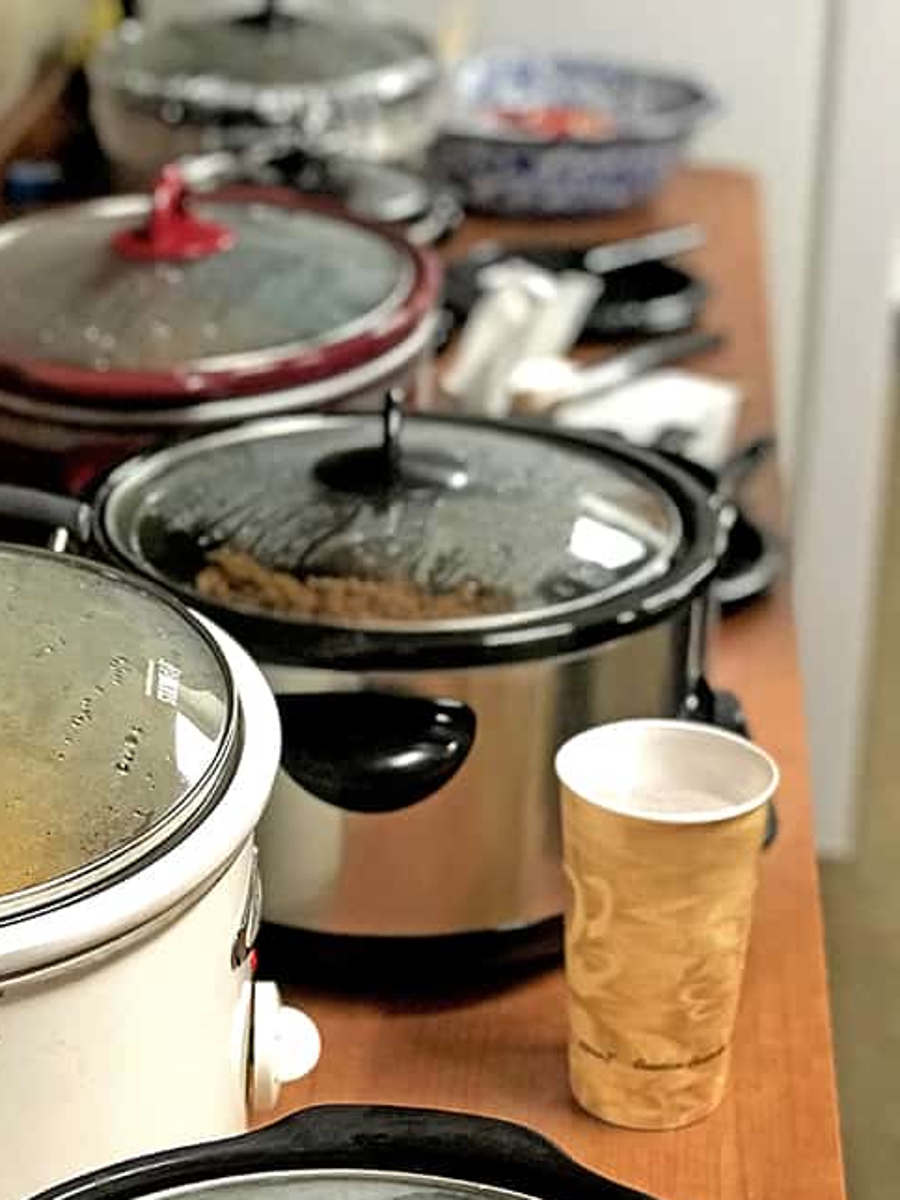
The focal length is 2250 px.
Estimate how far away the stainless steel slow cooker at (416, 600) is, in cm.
101.4
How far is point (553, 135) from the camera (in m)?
2.086
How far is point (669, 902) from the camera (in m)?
0.948
